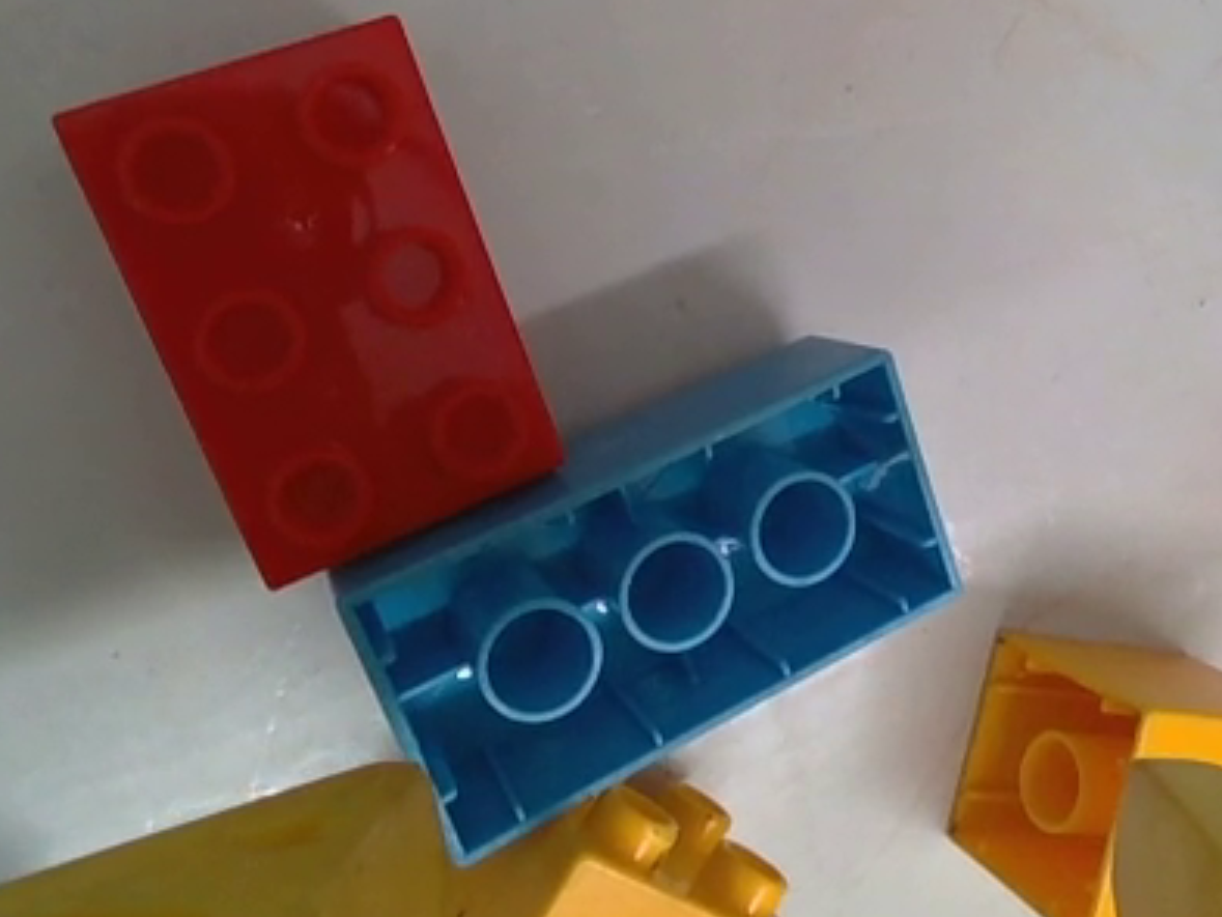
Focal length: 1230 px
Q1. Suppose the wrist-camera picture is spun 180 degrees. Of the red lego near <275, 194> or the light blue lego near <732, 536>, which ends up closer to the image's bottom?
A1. The red lego.

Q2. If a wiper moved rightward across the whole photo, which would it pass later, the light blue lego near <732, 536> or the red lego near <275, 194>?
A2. The light blue lego.

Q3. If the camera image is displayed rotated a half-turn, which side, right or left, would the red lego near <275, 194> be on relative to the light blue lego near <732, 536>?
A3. Right.

